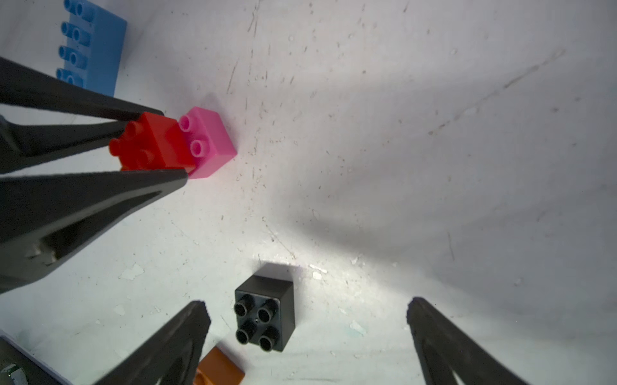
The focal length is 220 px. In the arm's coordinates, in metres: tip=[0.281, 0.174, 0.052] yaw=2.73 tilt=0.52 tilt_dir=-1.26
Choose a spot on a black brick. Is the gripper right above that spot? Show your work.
Black brick: at (264, 316)
Where the gripper would land: (329, 272)
Offset right in the picture ≈ -0.032 m
Offset up in the picture ≈ -0.021 m
Picture right, in the arm's axes = (cos(yaw), sin(yaw)) = (cos(2.73), sin(2.73)) = (-0.916, 0.400)
Picture up, in the arm's axes = (-sin(yaw), cos(yaw)) = (-0.400, -0.916)
Move = offset right × picture right + offset up × picture up = -0.032 × (-0.916, 0.400) + (-0.021) × (-0.400, -0.916) = (0.038, 0.006) m
Target = tip + move = (0.281, 0.174) + (0.038, 0.006) = (0.319, 0.180) m
Distance to move = √(0.038² + 0.006²) = 0.038 m
Lined up (within 0.02 m)? 0.038 ≥ 0.02, so no
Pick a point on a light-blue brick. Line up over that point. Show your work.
Light-blue brick: at (96, 46)
Where the gripper would land: (329, 272)
Offset right in the picture ≈ -0.171 m
Offset up in the picture ≈ 0.142 m
Picture right, in the arm's axes = (cos(yaw), sin(yaw)) = (cos(2.73), sin(2.73)) = (-0.916, 0.400)
Picture up, in the arm's axes = (-sin(yaw), cos(yaw)) = (-0.400, -0.916)
Move = offset right × picture right + offset up × picture up = -0.171 × (-0.916, 0.400) + 0.142 × (-0.400, -0.916) = (0.100, -0.198) m
Target = tip + move = (0.281, 0.174) + (0.100, -0.198) = (0.381, -0.024) m
Distance to move = √(0.100² + (-0.198)²) = 0.222 m
Lined up to begin with (within 0.02 m)? 0.222 ≥ 0.02, so no
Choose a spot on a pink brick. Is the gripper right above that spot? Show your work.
Pink brick: at (210, 143)
Where the gripper would land: (329, 272)
Offset right in the picture ≈ -0.067 m
Offset up in the picture ≈ 0.072 m
Picture right, in the arm's axes = (cos(yaw), sin(yaw)) = (cos(2.73), sin(2.73)) = (-0.916, 0.400)
Picture up, in the arm's axes = (-sin(yaw), cos(yaw)) = (-0.400, -0.916)
Move = offset right × picture right + offset up × picture up = -0.067 × (-0.916, 0.400) + 0.072 × (-0.400, -0.916) = (0.033, -0.093) m
Target = tip + move = (0.281, 0.174) + (0.033, -0.093) = (0.314, 0.081) m
Distance to move = √(0.033² + (-0.093)²) = 0.099 m
Lined up (within 0.02 m)? 0.099 ≥ 0.02, so no
